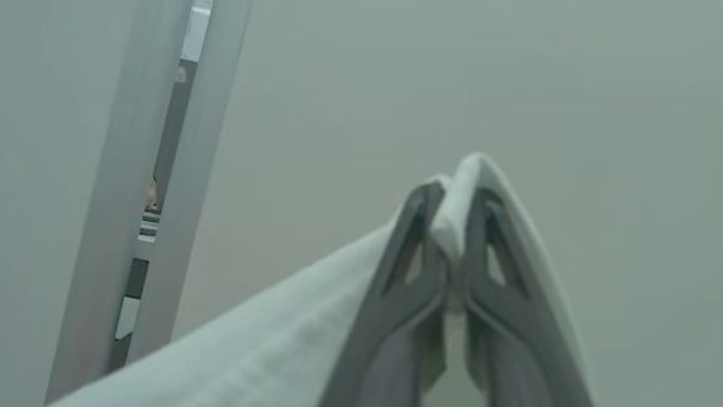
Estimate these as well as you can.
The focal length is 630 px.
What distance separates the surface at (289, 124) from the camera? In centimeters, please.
It's 53 cm away.
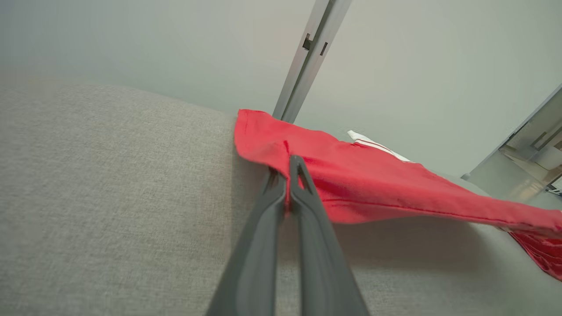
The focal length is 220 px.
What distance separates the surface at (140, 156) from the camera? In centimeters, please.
It's 21 cm away.
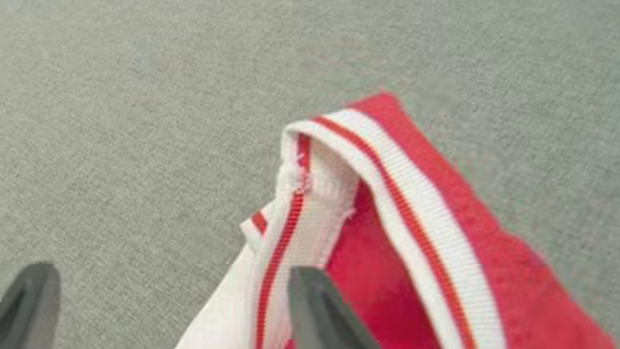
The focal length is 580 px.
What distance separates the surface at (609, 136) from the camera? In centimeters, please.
It's 23 cm away.
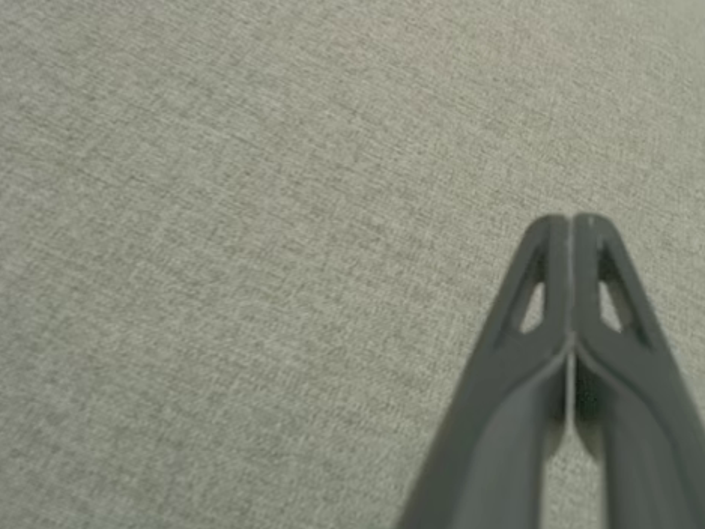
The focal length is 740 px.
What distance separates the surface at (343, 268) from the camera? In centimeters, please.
It's 19 cm away.
